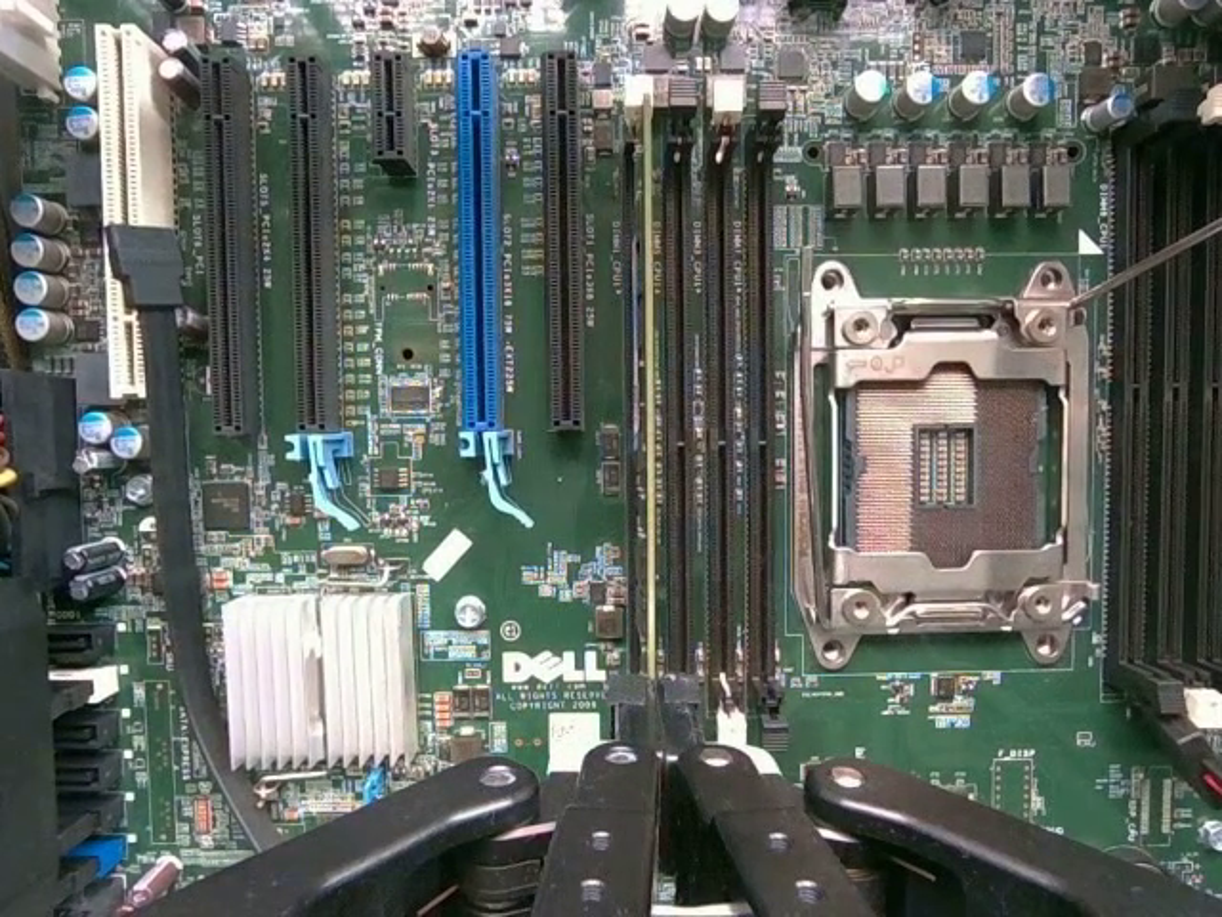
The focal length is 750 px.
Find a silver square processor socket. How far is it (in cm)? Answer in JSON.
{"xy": [949, 469], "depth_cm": 19.1}
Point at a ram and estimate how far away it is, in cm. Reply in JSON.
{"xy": [650, 400], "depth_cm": 16.6}
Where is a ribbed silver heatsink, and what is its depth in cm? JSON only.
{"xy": [319, 679], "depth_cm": 18.6}
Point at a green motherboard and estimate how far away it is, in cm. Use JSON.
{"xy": [480, 633], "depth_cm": 19.4}
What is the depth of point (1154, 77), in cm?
18.6
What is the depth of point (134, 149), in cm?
17.3
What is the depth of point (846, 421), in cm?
19.0
